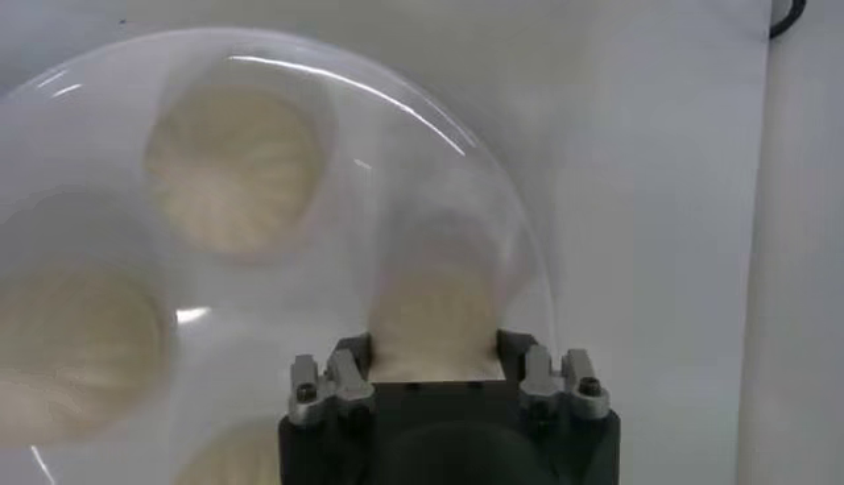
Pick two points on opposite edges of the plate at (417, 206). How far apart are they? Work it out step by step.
Physical span ≈ 19.6 cm
Opposite edges: (159, 34), (284, 404)
Apparent span = √((284 - 159)² + (404 - 34)²) = 391 px
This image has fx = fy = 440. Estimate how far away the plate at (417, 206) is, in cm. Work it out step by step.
Distance from the camera = focal length × physical span / apparent span = 440 × 19.6 / 391 = 22.1 cm
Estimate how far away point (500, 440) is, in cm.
13.0
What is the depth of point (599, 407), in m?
0.146
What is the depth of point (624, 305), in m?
0.273
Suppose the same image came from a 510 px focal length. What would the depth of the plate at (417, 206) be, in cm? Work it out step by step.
Distance from the camera = focal length × physical span / apparent span = 510 × 19.6 / 391 = 25.6 cm
